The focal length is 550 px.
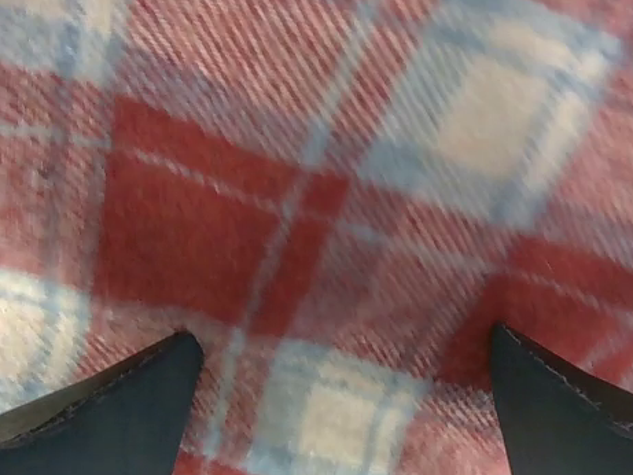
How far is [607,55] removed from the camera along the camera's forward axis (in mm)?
108

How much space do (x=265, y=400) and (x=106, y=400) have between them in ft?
0.163

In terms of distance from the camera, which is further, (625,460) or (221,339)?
(221,339)

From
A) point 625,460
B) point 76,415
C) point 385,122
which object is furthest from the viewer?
point 385,122

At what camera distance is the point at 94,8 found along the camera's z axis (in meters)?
0.113

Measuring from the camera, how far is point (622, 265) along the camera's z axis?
12.2 cm

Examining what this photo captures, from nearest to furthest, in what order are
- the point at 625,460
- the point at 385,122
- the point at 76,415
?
1. the point at 625,460
2. the point at 76,415
3. the point at 385,122

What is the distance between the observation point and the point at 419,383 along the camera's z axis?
5.49 inches

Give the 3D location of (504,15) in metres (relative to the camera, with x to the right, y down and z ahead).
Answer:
(0.037, -0.044, 0.107)

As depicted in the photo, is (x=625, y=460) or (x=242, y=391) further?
(x=242, y=391)

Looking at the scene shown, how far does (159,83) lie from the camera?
4.62 inches

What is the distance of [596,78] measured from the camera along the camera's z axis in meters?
0.110

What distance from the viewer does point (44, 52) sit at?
4.64 inches

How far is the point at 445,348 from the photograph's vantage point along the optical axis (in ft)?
0.444

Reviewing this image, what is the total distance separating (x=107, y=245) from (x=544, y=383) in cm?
10.2

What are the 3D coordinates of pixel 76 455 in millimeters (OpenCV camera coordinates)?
(-39, 35, 88)

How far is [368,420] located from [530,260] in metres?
0.060

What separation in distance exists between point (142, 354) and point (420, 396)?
0.071 meters

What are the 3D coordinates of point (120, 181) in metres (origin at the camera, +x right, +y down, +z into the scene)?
(-0.044, -0.012, 0.126)

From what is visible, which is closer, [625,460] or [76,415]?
[625,460]

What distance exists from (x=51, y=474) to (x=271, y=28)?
0.088 m

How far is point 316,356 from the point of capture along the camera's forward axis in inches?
5.39

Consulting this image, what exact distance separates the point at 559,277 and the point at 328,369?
0.201 feet
